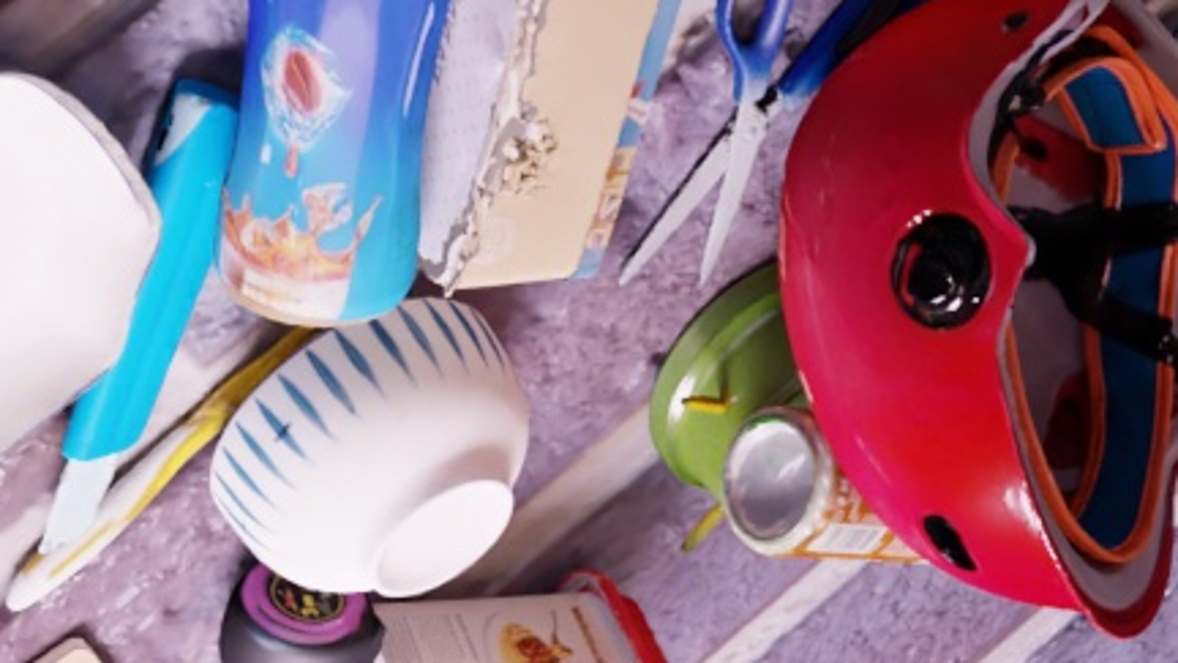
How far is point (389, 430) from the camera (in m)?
0.860
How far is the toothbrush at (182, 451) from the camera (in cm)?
87.8
